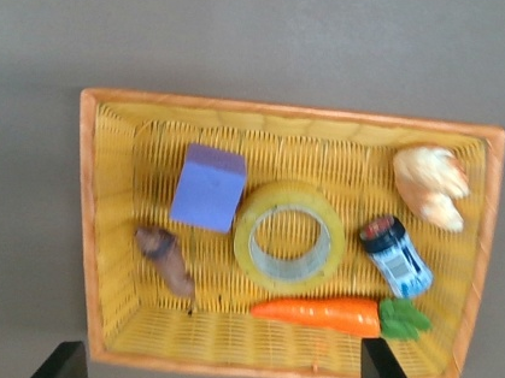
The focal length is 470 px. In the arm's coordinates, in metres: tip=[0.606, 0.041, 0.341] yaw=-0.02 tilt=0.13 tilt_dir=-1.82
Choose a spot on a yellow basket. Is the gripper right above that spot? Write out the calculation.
Yellow basket: pixel (136, 133)
Where the gripper would land: (251, 157)
Gap right in the picture: about -0.116 m
Gap up in the picture: about 0.029 m
Picture right, in the arm's axes = (cos(yaw), sin(yaw)) = (cos(-0.02), sin(-0.02)) = (1.000, -0.020)
Picture up, in the arm's axes = (-sin(yaw), cos(yaw)) = (0.020, 1.000)
Move = gap right * picture right + gap up * picture up = -0.116 * (1.000, -0.020) + 0.029 * (0.020, 1.000) = (-0.115, 0.031) m
Goal = tip + move = (0.606, 0.041) + (-0.115, 0.031) = (0.491, 0.072) m
Distance to move = sqrt((-0.115)^2 + 0.031^2) = 0.119 m
Lined up (within 0.02 m)? 0.119 >= 0.02, so no
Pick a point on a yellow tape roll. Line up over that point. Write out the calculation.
Yellow tape roll: pixel (281, 276)
Where the gripper would land: (251, 157)
Gap right in the picture: about 0.030 m
Gap up in the picture: about -0.121 m
Picture right, in the arm's axes = (cos(yaw), sin(yaw)) = (cos(-0.02), sin(-0.02)) = (1.000, -0.020)
Picture up, in the arm's axes = (-sin(yaw), cos(yaw)) = (0.020, 1.000)
Move = gap right * picture right + gap up * picture up = 0.030 * (1.000, -0.020) + (-0.121) * (0.020, 1.000) = (0.028, -0.122) m
Goal = tip + move = (0.606, 0.041) + (0.028, -0.122) = (0.634, -0.081) m
Distance to move = sqrt(0.028^2 + (-0.122)^2) = 0.125 m
Lined up to begin with (within 0.02 m)? 0.125 >= 0.02, so no
